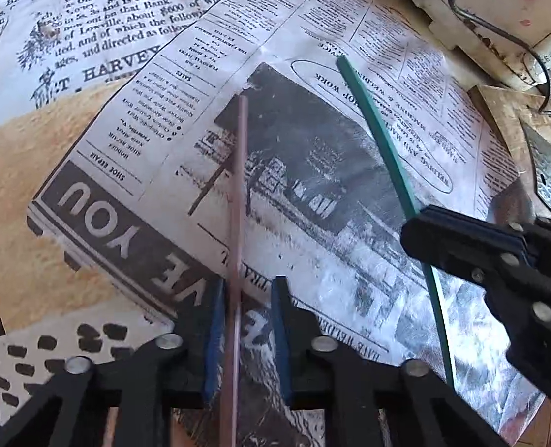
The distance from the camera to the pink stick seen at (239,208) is 135 millimetres.
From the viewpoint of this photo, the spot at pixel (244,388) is 119 millimetres away.
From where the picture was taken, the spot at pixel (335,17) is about 195 millimetres away.
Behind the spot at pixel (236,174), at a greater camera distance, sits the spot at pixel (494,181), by 61 millimetres.
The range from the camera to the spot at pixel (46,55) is 122 millimetres.
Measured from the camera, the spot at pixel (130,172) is 125 millimetres away.
